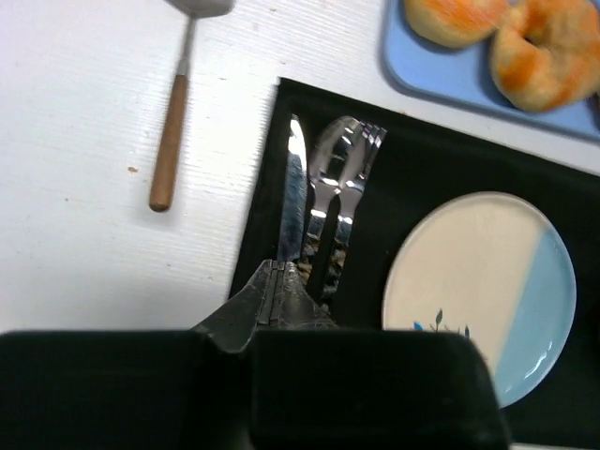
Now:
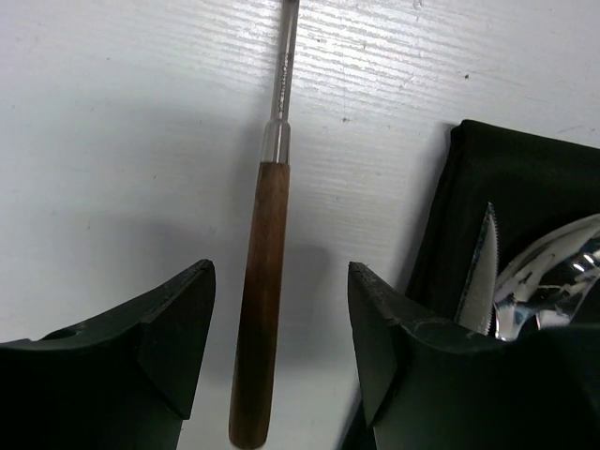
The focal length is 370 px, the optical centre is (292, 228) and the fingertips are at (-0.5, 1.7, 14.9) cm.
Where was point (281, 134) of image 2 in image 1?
[185, 65]
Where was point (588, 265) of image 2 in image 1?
[350, 139]
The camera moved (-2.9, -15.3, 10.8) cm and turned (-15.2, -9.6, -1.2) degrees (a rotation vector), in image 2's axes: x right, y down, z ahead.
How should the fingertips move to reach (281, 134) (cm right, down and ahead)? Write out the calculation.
Same point in image 1: (185, 65)
Lens distortion: small
Without the rotation = (185, 65) rotated by (15.2, 9.6, 1.2) degrees = (242, -64)
Shift in y = -64 - 134 = -198 px
Pixels from centre = -64 - 228 = -292 px
Depth = (focal length · move down - pixels from centre · move ahead) / shift = (370 · (-15.3) - (-292) · 10.8) / (-198) = (-5661 - (-3153.6)) / (-198) = -2507.4 / (-198) = 12.7 cm
Right of the camera = (x - centre x) · depth / focal length = (281 - 292) · 12.7 / 370 = -0.4 cm
Down from the camera = (y - centre y) · depth / focal length = (134 - 228) · 12.7 / 370 = -3.2 cm
Offset = (right, down, depth) - fingertips = (-0.4, -3.2, 12.7) - (-0.5, 1.7, 14.9) = (0.1, -4.9, -2.2) cm
Would the fingertips close on that exact spot? no
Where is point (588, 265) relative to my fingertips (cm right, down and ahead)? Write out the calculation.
Same point in image 1: (350, 139)
Lens distortion: small
Without the rotation = (350, 139) rotated by (15.2, 9.6, 1.2) degrees = (430, 20)
Shift in y = 20 - 265 = -245 px
Pixels from centre = 20 - 228 = -208 px
Depth = (focal length · move down - pixels from centre · move ahead) / shift = (370 · (-15.3) - (-208) · 10.8) / (-245) = (-5661 - (-2246.4)) / (-245) = -3414.6 / (-245) = 13.9 cm
Right of the camera ≈ 11.3 cm
Down from the camera ≈ 1.4 cm
Offset = (right, down, depth) - fingertips = (11.3, 1.4, 13.9) - (-0.5, 1.7, 14.9) = (11.8, -0.3, -1.0) cm
Would the fingertips close on that exact spot? no
